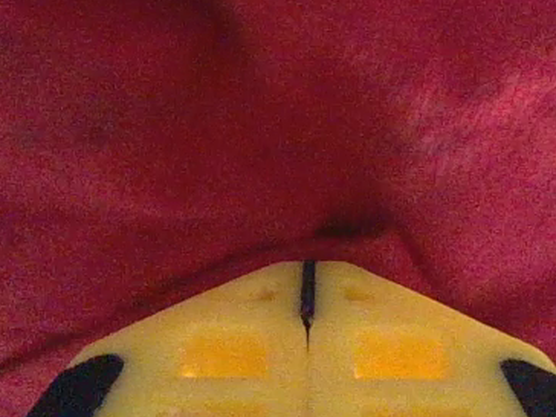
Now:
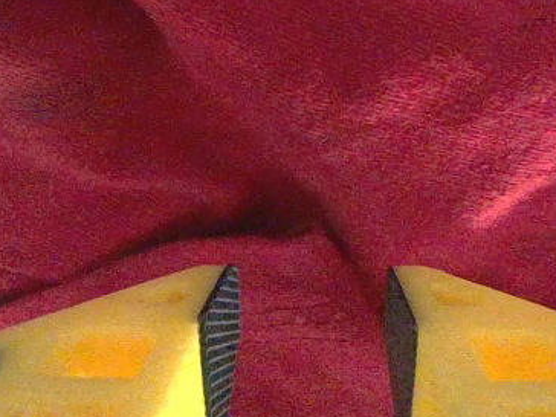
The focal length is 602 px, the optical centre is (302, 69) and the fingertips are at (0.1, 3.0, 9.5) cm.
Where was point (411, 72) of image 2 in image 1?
[530, 68]
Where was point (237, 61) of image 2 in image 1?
[345, 63]
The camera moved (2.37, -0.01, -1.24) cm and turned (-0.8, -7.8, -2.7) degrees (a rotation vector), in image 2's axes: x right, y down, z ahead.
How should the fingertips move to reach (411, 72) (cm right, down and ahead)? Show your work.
Match in image 1: (530, 68)
Lens distortion: small
Corrected for the turn = (530, 68) rotated by (0.8, 7.8, 2.7) degrees = (629, 73)
Shift in x = 629 - 411 = 218 px
Pixels from centre = 629 - 302 = 327 px
Depth = (focal length × move right - pixels from centre × move ahead) / shift = (602 × 2.37 - 327 × (-1.24)) / 218 = (1426.74 - (-405.48)) / 218 = 1832.22 / 218 = 8.4 cm
Right of the camera = (x - centre x) × depth / focal length = (411 - 302) × 8.4 / 602 = 1.5 cm
Down from the camera = (y - centre y) × depth / focal length = (72 - 69) × 8.4 / 602 = 0.0 cm
Offset = (right, down, depth) - fingertips = (1.5, 0.0, 8.4) - (0.1, 3.0, 9.5) = (1.4, -3.0, -1.1) cm
Between the fingers? no
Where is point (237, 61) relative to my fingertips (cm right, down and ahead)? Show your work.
Match in image 1: (345, 63)
Lens distortion: small
Corrected for the turn = (345, 63) rotated by (0.8, 7.8, 2.7) degrees = (429, 58)
Shift in x = 429 - 237 = 192 px
Pixels from centre = 429 - 302 = 127 px
Depth = (focal length × move right - pixels from centre × move ahead) / shift = (602 × 2.37 - 127 × (-1.24)) / 192 = (1426.74 - (-157.48)) / 192 = 1584.22 / 192 = 8.3 cm
Right of the camera = (x - centre x) × depth / focal length = (237 - 302) × 8.3 / 602 = -0.9 cm
Down from the camera = (y - centre y) × depth / focal length = (61 - 69) × 8.3 / 602 = -0.1 cm
Offset = (right, down, depth) - fingertips = (-0.9, -0.1, 8.3) - (0.1, 3.0, 9.5) = (-1.0, -3.1, -1.2) cm
Between the fingers? no
